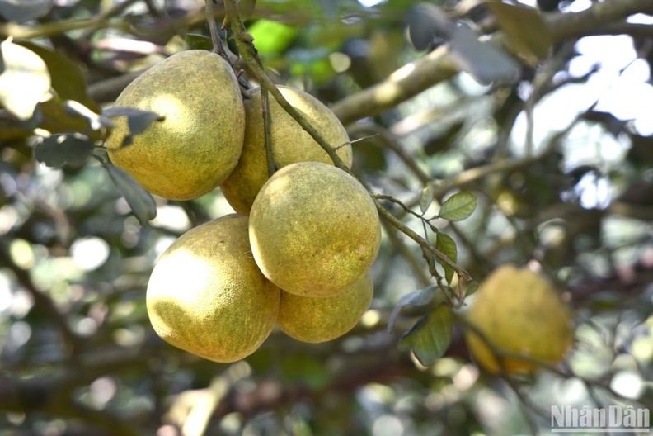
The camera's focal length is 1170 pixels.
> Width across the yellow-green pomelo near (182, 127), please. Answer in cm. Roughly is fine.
Best guess: 14 cm.
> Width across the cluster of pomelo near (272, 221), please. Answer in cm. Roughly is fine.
Best guess: 23 cm.
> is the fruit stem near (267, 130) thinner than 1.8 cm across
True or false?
True.
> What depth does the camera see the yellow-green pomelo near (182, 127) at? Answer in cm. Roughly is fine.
Looks like 116 cm.
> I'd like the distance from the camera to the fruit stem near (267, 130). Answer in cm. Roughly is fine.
121 cm or so.
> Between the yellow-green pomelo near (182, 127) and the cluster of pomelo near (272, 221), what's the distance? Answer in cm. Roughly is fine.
My estimate is 14 cm.
